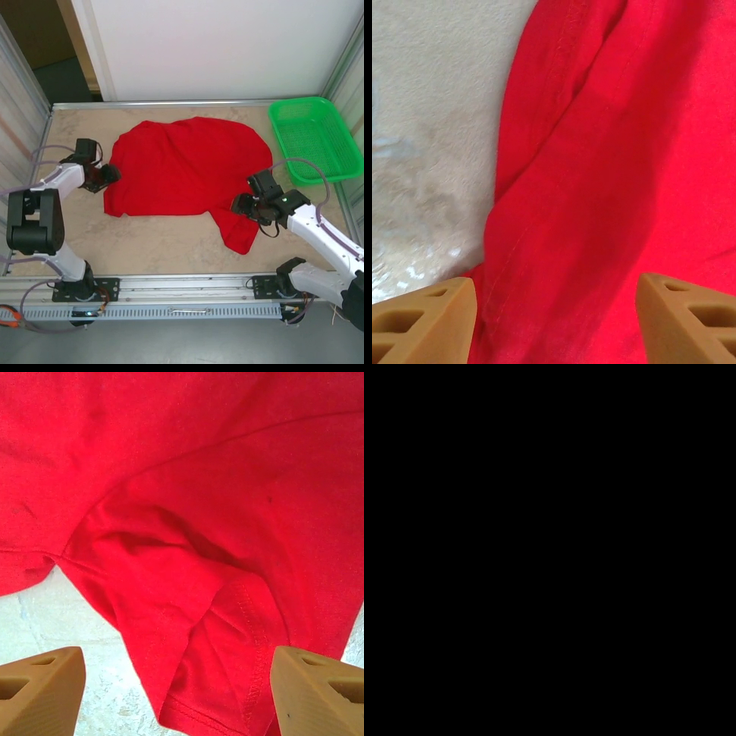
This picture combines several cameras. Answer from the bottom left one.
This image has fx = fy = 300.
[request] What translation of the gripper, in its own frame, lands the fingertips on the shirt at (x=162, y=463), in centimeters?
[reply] left: 0.9, then up: 4.2, then forward: 10.2
